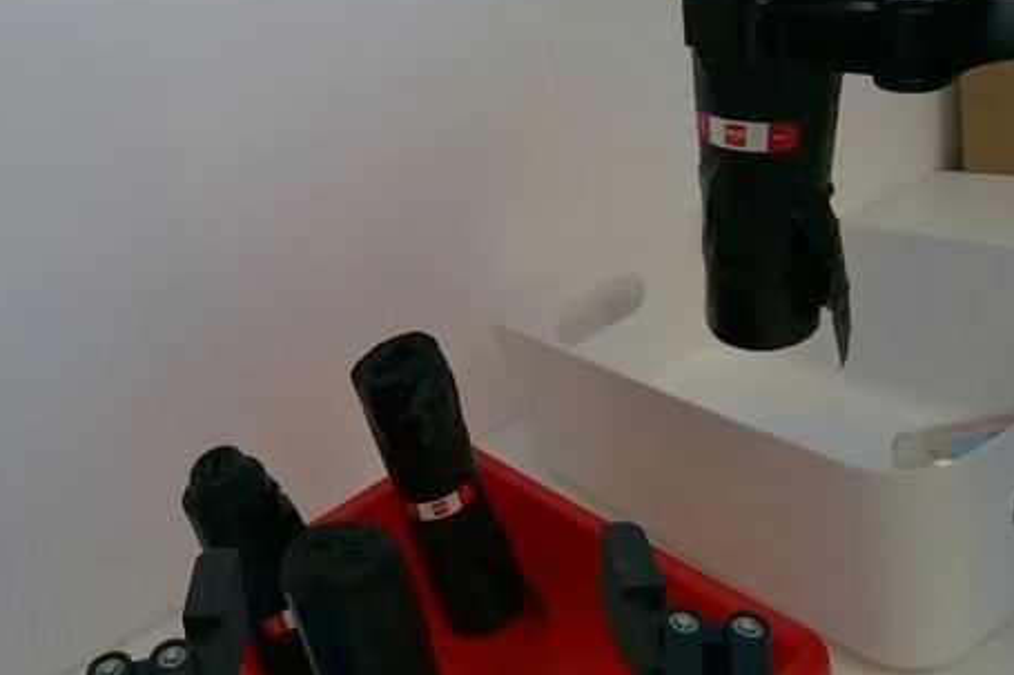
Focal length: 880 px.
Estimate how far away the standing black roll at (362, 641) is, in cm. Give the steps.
Real span ≈ 4.0 cm
Opposite edges: (308, 659), (424, 621)
Span in pixels = √((424 − 308)² + (659 − 621)²) = 122 px
Depth = focal length × real span / span in pixels = 880 × 4.0 / 122 = 28.9 cm
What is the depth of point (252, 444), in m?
0.54
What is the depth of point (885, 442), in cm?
49.8
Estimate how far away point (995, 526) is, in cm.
32.7
